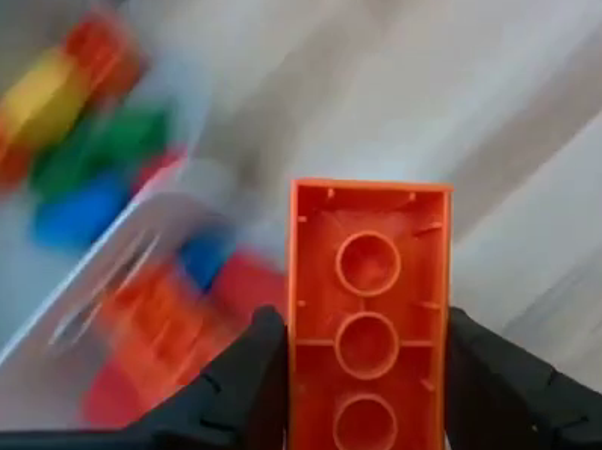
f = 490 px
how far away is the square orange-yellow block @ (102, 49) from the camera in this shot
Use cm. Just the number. 24.5
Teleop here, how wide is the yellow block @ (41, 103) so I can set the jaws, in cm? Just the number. 4.9
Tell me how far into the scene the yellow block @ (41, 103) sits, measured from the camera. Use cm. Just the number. 24.7
